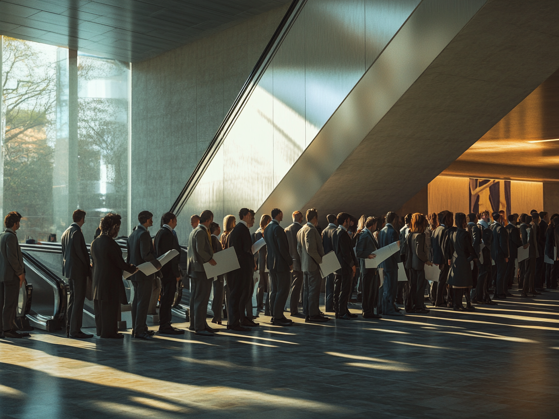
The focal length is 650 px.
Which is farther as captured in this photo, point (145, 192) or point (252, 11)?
point (145, 192)

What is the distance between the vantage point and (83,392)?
5.43 metres

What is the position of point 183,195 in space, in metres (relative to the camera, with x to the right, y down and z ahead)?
(-2.28, -0.32, 15.34)

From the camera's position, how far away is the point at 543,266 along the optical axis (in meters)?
14.7

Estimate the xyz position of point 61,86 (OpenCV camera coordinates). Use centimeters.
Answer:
(-685, -387, 2038)

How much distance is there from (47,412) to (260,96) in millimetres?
9056

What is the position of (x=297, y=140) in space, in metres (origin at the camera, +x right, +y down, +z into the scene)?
(0.33, -1.25, 11.80)

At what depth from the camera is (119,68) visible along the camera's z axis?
2140cm

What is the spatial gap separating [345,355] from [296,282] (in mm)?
3453

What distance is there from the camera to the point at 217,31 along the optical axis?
1826cm

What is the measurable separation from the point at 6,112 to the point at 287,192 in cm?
1104

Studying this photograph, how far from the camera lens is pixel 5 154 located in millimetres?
19300

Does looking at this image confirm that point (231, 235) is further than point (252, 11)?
No

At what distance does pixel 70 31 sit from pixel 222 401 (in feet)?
50.9

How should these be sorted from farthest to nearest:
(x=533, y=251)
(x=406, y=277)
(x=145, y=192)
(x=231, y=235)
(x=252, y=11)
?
(x=145, y=192), (x=252, y=11), (x=533, y=251), (x=406, y=277), (x=231, y=235)

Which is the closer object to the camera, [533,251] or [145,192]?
[533,251]

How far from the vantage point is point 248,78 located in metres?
13.1

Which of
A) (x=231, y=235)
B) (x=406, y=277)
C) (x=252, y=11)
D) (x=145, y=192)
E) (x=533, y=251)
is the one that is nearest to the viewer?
(x=231, y=235)

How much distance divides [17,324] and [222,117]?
33.8ft

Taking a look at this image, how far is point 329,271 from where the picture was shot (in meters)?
9.73

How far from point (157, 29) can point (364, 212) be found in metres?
8.36

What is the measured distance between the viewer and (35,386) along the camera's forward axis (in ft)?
18.5

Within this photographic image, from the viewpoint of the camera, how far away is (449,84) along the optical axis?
32.5ft
